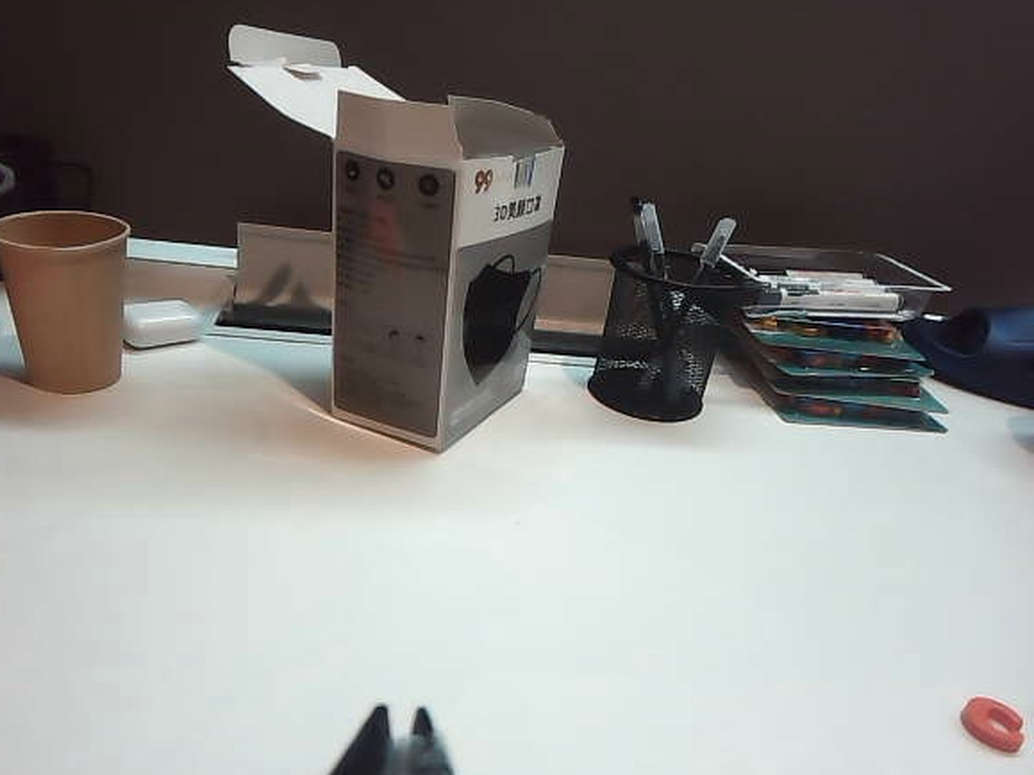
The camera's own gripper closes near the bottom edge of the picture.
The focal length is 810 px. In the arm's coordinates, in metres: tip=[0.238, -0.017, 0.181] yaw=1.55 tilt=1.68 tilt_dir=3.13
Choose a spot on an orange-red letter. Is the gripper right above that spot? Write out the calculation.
Orange-red letter: at (995, 722)
Where the gripper would land: below the picture
Error right in the picture: about 0.237 m
Error up in the picture: about 0.192 m
Picture right, in the arm's axes = (cos(yaw), sin(yaw)) = (cos(1.55), sin(1.55)) = (0.021, 1.000)
Picture up, in the arm's axes = (-sin(yaw), cos(yaw)) = (-1.000, 0.021)
Move = error right * picture right + error up * picture up = 0.237 * (0.021, 1.000) + 0.192 * (-1.000, 0.021) = (-0.187, 0.241) m
Target = tip + move = (0.238, -0.017) + (-0.187, 0.241) = (0.051, 0.224) m
Length of the move = sqrt((-0.187)^2 + 0.241^2) = 0.305 m
Lined up (within 0.02 m)? 0.305 >= 0.02, so no
